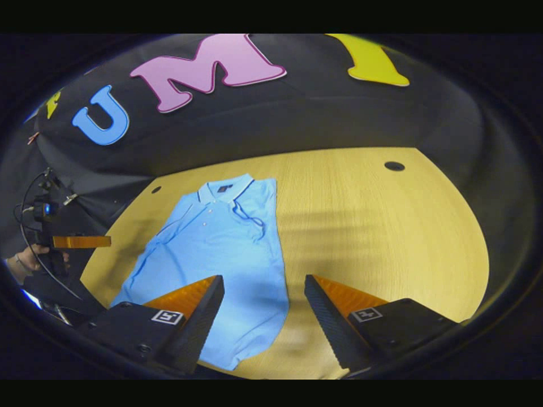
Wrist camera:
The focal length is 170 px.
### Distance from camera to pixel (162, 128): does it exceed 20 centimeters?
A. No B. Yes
B.

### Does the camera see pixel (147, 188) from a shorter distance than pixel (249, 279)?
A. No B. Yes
A.

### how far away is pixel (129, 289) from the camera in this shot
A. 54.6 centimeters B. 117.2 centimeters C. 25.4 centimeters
C.

